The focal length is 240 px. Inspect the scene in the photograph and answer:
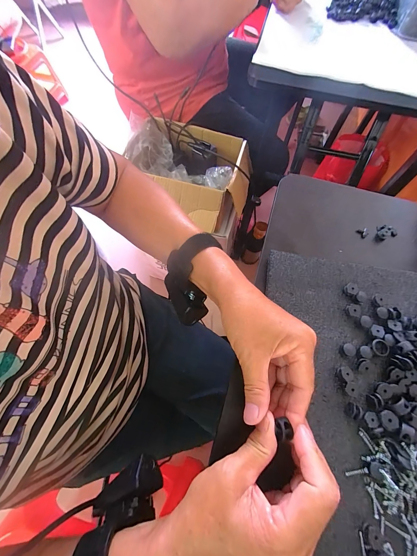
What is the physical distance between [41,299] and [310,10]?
84.4 cm

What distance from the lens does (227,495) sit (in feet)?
0.545

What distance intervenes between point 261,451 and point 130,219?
264 millimetres

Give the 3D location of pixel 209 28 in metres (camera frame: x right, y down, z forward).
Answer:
(0.001, -0.475, 0.461)

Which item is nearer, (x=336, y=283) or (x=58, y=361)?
(x=58, y=361)

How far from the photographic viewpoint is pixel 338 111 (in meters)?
1.449

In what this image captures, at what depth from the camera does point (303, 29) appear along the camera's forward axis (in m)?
0.549

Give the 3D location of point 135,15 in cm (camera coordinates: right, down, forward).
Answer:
(-15.1, -54.5, 50.1)

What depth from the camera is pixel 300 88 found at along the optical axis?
1.544ft

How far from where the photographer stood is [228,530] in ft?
0.511

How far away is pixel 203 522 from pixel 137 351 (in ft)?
0.709

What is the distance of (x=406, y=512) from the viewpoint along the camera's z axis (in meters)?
0.205

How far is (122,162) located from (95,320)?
0.186 metres

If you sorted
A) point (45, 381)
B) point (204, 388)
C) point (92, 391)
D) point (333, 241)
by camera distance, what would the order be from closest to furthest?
point (45, 381)
point (92, 391)
point (333, 241)
point (204, 388)

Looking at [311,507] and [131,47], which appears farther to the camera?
[131,47]

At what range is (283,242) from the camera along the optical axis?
33.5cm

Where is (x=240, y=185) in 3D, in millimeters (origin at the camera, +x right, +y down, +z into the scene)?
(81, -232, 604)

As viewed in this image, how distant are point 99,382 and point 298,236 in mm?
316

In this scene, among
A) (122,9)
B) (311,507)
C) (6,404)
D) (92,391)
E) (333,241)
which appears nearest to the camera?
(311,507)

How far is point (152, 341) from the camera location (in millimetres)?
396

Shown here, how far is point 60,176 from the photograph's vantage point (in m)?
0.216

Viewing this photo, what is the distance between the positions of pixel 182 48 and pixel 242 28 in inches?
42.91

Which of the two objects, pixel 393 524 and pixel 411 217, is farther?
pixel 411 217
